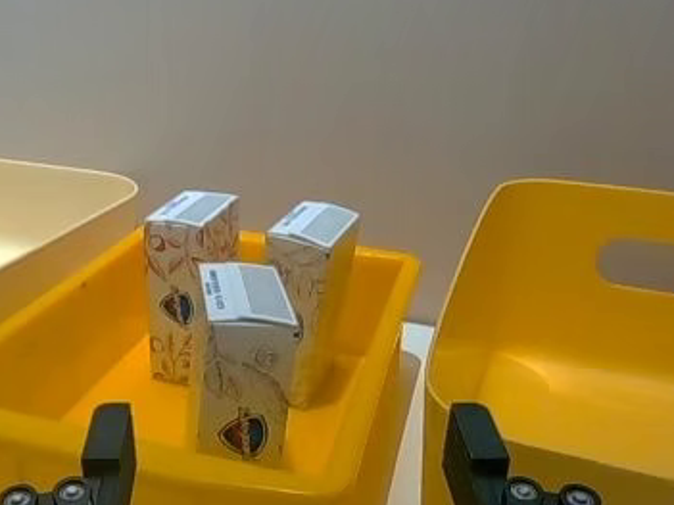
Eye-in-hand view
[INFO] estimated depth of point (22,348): 0.341 m
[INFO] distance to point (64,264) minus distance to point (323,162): -0.089 m
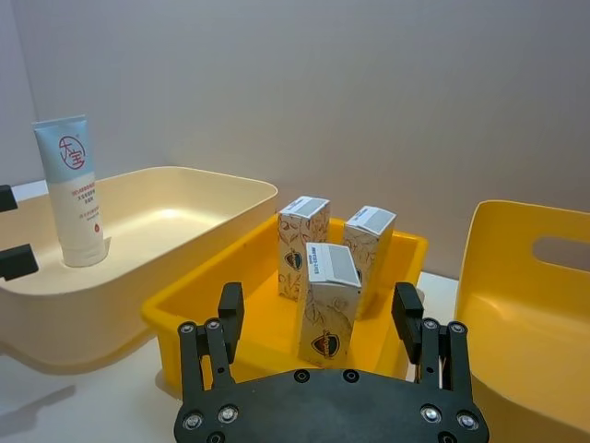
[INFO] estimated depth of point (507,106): 0.375 m
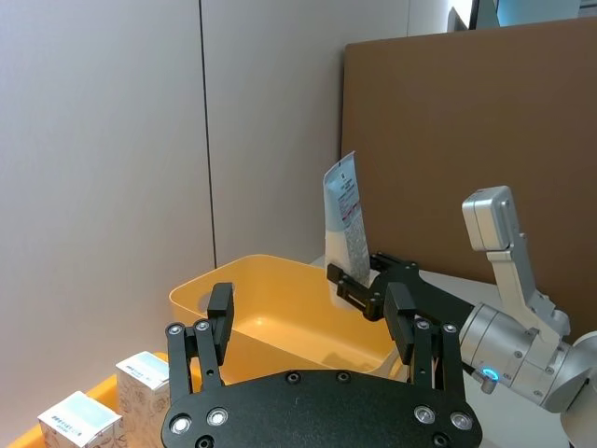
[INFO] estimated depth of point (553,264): 0.738 m
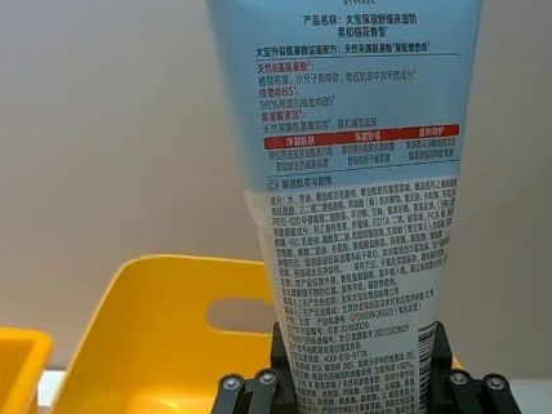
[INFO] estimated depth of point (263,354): 0.399 m
